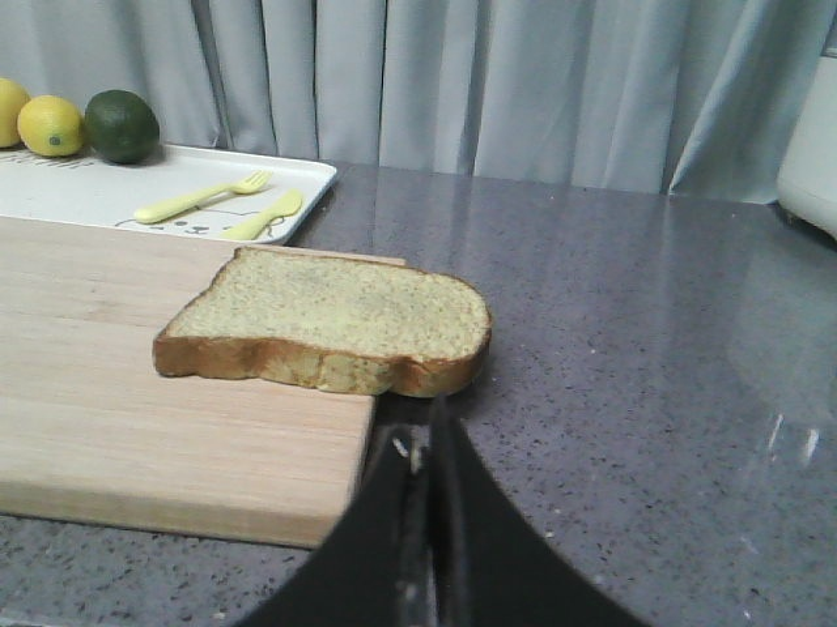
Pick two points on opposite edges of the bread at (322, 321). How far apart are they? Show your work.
Actual size ≈ 14.0 cm
Opposite edges: (183, 308), (489, 338)
Apparent size = √((489 - 183)² + (338 - 308)²) = 307 px
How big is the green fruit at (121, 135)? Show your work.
Actual size ≈ 6.9 cm
Opposite edges: (121, 90), (121, 162)
Apparent size = 162 - 90 = 72 px
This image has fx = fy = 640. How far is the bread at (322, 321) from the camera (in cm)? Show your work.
Distance from the camera = focal length × actual size / apparent size = 640 × 14.0 / 307 = 29.2 cm
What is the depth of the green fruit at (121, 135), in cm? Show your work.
Distance from the camera = focal length × actual size / apparent size = 640 × 6.9 / 72 = 61.3 cm
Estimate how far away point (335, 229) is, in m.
0.531
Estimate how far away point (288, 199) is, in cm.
57.1
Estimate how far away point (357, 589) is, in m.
0.067
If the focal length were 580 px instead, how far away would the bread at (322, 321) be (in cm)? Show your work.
Distance from the camera = focal length × actual size / apparent size = 580 × 14.0 / 307 = 26.4 cm
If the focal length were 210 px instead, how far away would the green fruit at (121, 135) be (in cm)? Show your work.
Distance from the camera = focal length × actual size / apparent size = 210 × 6.9 / 72 = 20.1 cm
